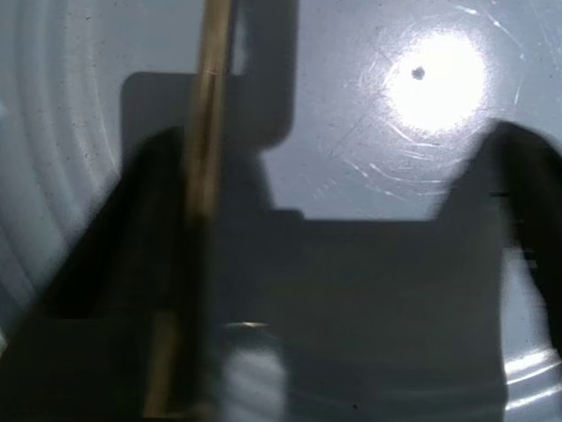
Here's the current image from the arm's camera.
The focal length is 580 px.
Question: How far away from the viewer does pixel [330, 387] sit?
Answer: Pixel [330, 387] lies at roughly 14.2 centimetres from the camera.

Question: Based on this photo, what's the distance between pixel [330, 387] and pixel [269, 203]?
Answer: The direct distance between pixel [330, 387] and pixel [269, 203] works out to 4.8 centimetres.

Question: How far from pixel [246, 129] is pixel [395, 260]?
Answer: Pixel [395, 260] and pixel [246, 129] are 4.6 centimetres apart.

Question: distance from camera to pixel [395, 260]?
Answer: The distance from the camera to pixel [395, 260] comes out to 13.5 centimetres.

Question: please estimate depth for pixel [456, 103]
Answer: Pixel [456, 103] is at a depth of 12.6 centimetres.

